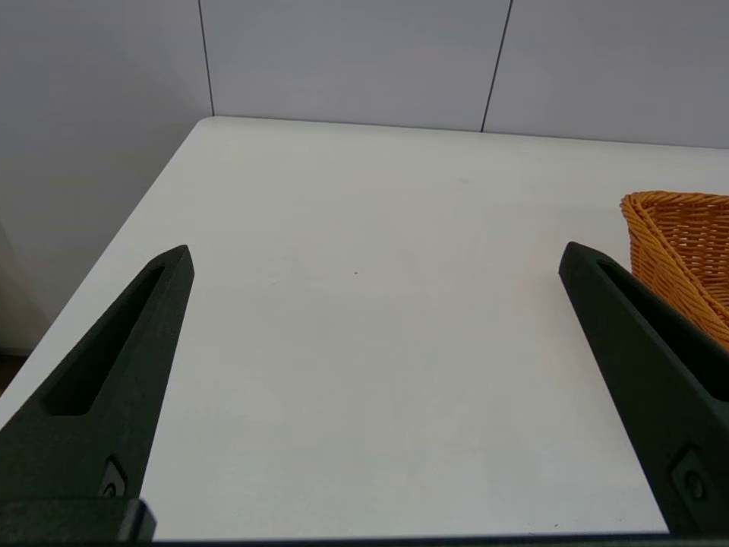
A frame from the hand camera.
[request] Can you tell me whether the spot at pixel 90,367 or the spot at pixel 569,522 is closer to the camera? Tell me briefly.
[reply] the spot at pixel 90,367
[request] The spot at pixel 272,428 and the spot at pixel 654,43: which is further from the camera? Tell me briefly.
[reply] The spot at pixel 654,43, by depth.
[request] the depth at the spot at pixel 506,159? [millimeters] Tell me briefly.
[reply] I'd say 648 millimeters.
